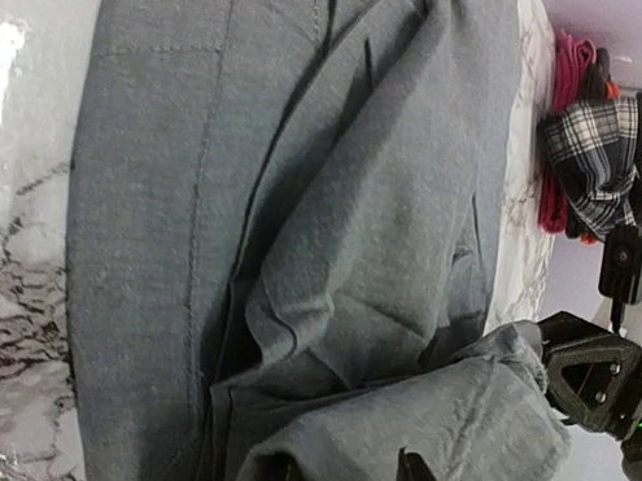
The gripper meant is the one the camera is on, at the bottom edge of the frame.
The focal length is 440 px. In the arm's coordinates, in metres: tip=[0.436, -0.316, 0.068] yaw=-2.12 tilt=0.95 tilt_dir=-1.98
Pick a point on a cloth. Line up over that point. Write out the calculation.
Cloth: at (598, 143)
Going straight down, the gripper lands at: (349, 473)
Offset right in the picture ≈ 0.393 m
Offset up in the picture ≈ 0.055 m
Picture right, in the arm's axes = (cos(yaw), sin(yaw)) = (cos(-2.12), sin(-2.12)) = (-0.522, -0.853)
Picture up, in the arm's axes = (-sin(yaw), cos(yaw)) = (0.853, -0.522)
Move = offset right × picture right + offset up × picture up = 0.393 × (-0.522, -0.853) + 0.055 × (0.853, -0.522) = (-0.158, -0.364) m
Target = tip + move = (0.436, -0.316) + (-0.158, -0.364) = (0.278, -0.680) m
Distance to move = √((-0.158)² + (-0.364)²) = 0.397 m
Lined up before the move (within 0.02 m)? 0.397 ≥ 0.02, so no
